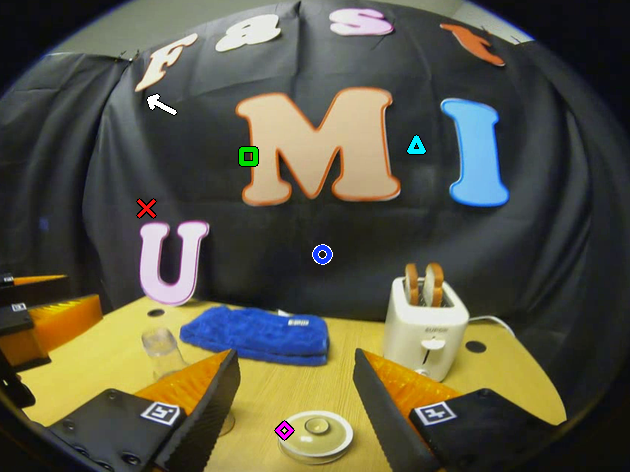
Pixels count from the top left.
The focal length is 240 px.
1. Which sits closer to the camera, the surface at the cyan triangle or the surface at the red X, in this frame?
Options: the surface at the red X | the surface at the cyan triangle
the surface at the cyan triangle
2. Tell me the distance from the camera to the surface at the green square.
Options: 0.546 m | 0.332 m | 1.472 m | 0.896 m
0.546 m
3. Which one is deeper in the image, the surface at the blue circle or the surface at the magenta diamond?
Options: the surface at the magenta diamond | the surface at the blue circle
the surface at the blue circle
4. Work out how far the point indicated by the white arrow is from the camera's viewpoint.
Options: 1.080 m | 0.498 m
0.498 m
